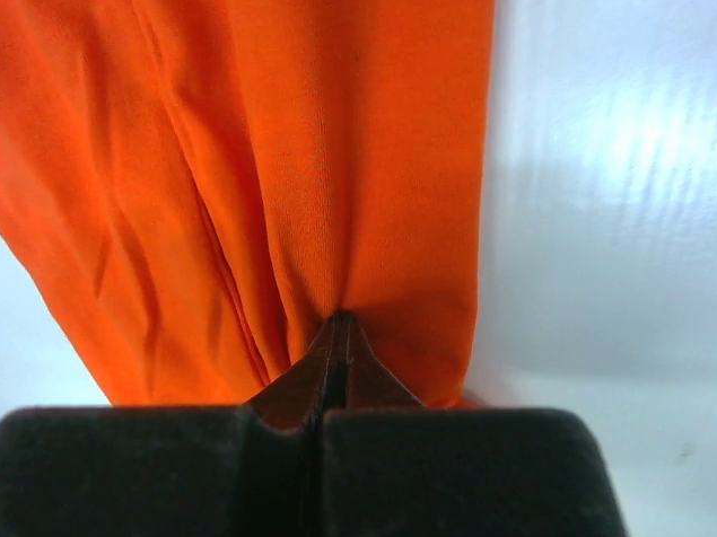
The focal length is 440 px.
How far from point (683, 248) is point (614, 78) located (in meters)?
0.05

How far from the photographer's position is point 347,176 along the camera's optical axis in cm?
12.4

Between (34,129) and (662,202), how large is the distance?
194mm

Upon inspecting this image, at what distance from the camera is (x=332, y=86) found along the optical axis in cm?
11.3

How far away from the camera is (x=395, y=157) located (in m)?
0.12

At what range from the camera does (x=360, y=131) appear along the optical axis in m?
0.12

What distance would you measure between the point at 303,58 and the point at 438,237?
2.27 inches

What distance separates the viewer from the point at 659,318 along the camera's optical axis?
0.386 ft

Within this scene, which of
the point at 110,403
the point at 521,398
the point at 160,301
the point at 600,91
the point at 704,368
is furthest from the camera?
the point at 110,403

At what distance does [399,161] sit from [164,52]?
73 millimetres

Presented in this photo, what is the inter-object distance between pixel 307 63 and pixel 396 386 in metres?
0.08

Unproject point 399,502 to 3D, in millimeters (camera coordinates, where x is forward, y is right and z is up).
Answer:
(30, 3, -16)

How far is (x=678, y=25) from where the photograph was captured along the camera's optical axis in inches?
3.39

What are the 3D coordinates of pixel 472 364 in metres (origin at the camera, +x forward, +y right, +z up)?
(0.146, 0.038, -0.032)

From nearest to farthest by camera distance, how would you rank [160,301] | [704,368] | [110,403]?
[704,368] → [160,301] → [110,403]

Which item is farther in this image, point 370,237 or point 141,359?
point 141,359

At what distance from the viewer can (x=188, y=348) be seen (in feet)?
0.59

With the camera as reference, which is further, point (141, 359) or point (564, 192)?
point (141, 359)

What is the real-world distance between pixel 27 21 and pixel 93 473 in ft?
0.52

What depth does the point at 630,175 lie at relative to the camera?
0.334 feet

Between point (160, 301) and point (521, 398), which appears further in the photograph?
point (160, 301)

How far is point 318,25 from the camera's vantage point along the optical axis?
4.21 inches

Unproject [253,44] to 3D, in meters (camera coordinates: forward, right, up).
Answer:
(0.114, -0.027, 0.058)
